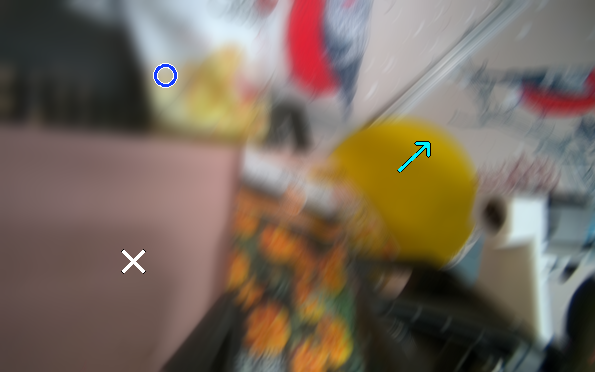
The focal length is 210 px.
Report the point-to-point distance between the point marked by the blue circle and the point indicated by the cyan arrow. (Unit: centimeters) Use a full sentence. A string stretched from the point marked by the blue circle to the point indicated by the cyan arrow would measure 29.1 cm.
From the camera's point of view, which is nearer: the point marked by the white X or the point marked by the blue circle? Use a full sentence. Between the point marked by the blue circle and the point marked by the white X, the nearer to the camera turns out to be the point marked by the white X.
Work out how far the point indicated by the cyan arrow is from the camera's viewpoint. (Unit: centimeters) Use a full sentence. From the lens, the point indicated by the cyan arrow is about 25.6 cm away.
